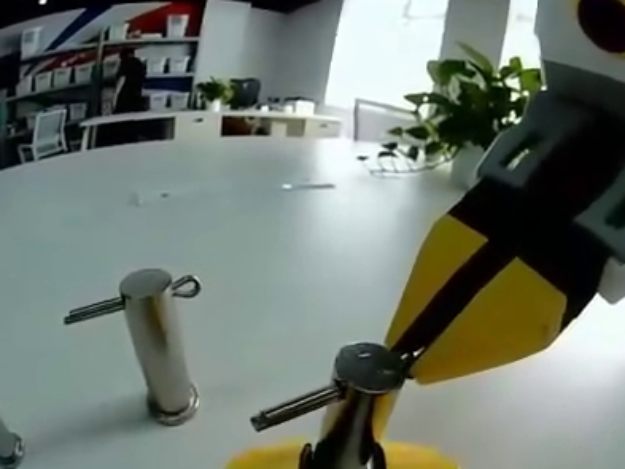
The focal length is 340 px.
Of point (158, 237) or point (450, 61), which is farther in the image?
point (450, 61)

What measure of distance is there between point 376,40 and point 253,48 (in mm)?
2333

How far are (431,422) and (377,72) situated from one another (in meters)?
3.958

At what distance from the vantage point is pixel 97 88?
12.073 feet

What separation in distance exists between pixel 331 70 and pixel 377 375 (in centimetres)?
469.2

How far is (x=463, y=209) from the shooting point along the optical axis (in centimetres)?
10.6

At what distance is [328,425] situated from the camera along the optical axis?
90 mm

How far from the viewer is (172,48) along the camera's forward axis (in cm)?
423.0

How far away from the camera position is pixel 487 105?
25.20 inches

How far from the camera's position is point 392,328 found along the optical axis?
98 millimetres

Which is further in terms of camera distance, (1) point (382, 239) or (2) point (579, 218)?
(1) point (382, 239)

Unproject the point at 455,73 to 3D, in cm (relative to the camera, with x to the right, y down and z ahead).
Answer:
(31.9, -38.9, 67.4)

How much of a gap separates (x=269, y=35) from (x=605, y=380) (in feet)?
19.637

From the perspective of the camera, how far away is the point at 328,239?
12.81 inches

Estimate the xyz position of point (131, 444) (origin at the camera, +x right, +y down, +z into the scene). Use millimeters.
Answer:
(-78, 82, 105)

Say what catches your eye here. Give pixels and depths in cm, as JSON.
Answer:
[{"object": "cotter pin", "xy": [296, 407], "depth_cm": 7.8}]

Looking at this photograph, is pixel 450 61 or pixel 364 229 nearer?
pixel 364 229

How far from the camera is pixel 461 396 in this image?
152 mm
